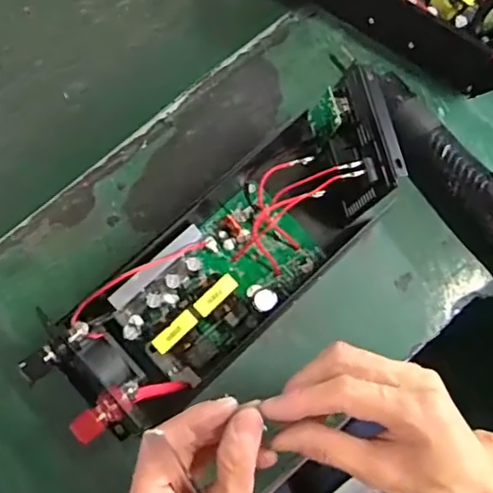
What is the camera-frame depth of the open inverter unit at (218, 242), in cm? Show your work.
Opposite edges: (70, 426), (398, 136)
True span across the line of sight ~ 31.6 cm
Apparent span = sqrt((398 - 70)**2 + (426 - 136)**2) = 438 px
Focal length ~ 570 px
Distance = focal length * true span / apparent span = 570 * 31.6 / 438 = 41.1 cm
